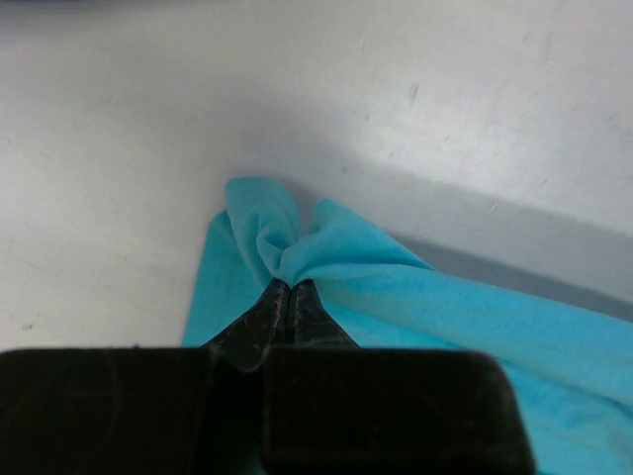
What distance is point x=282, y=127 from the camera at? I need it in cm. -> I'd estimate 20 cm.
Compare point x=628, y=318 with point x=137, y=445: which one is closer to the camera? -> Point x=137, y=445 is closer.
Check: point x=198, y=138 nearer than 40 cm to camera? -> Yes
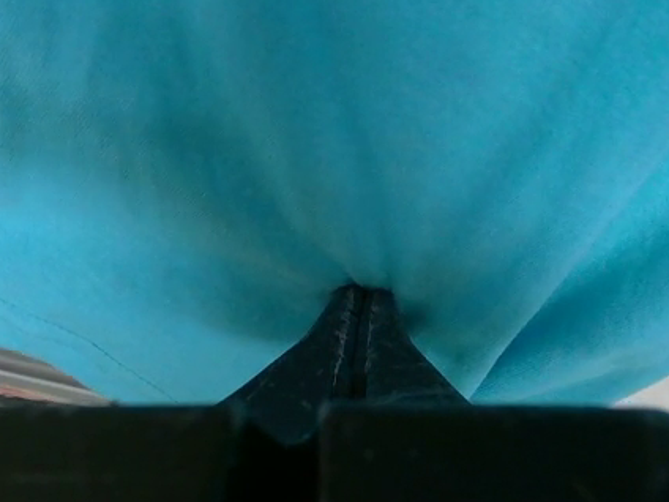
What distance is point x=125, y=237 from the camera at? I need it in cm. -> I'd estimate 14 cm.
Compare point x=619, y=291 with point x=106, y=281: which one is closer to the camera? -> Point x=619, y=291 is closer.
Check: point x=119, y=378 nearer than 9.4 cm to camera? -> No
